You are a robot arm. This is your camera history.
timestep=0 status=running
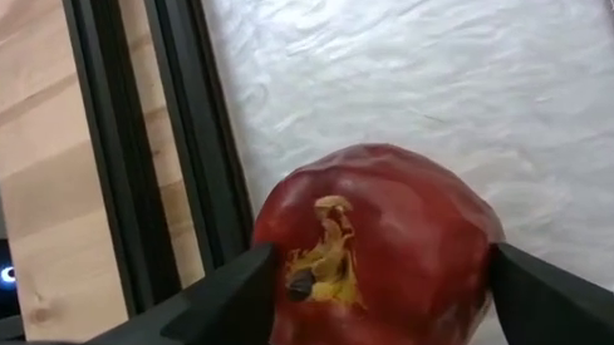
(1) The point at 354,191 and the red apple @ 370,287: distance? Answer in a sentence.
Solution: A straight line from the point at 354,191 to the red apple @ 370,287 would be 0.023 m long.
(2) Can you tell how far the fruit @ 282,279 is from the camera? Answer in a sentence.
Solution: Measured from the camera, the fruit @ 282,279 is 0.101 m away.
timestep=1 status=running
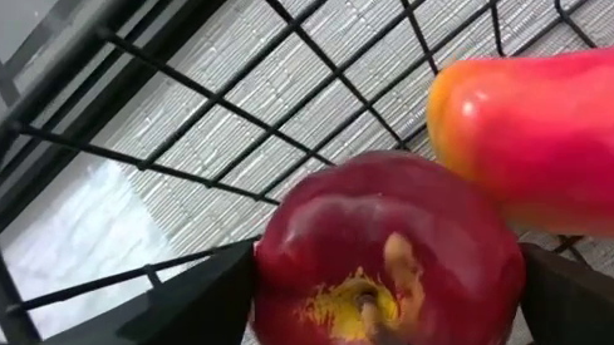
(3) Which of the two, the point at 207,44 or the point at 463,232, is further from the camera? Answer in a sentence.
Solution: Between the point at 207,44 and the point at 463,232, the object deeper in the scene is the point at 207,44.
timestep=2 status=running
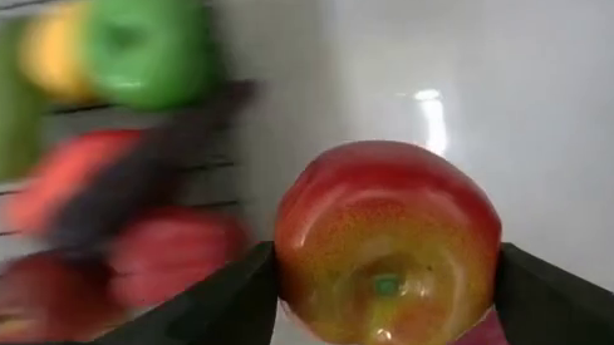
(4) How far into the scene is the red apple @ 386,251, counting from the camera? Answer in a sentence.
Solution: The depth at the red apple @ 386,251 is 0.089 m.
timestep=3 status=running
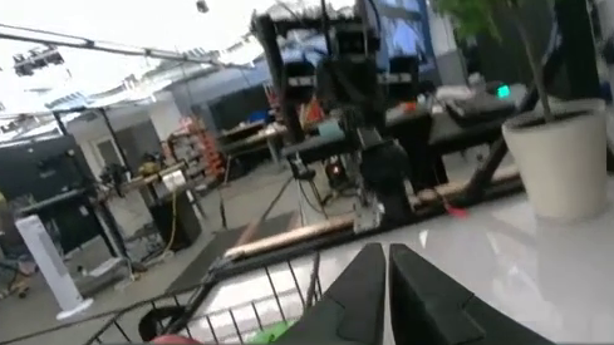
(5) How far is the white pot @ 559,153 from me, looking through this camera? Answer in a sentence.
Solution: The distance between the lens and the white pot @ 559,153 is 0.491 m.
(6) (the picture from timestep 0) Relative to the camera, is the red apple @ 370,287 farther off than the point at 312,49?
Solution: no
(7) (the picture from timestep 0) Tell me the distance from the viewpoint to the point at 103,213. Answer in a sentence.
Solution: The depth at the point at 103,213 is 0.230 m.
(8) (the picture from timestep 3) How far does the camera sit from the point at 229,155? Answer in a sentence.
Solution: Along the camera's viewing axis, the point at 229,155 is 5.467 m out.
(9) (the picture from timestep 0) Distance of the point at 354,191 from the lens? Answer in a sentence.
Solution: The photo places the point at 354,191 at a depth of 0.096 m.
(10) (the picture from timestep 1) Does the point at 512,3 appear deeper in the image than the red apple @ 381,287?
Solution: yes
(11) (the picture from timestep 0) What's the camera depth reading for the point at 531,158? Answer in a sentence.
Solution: Relative to the camera, the point at 531,158 sits at a depth of 0.148 m.
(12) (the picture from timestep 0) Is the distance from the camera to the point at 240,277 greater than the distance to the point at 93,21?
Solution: no
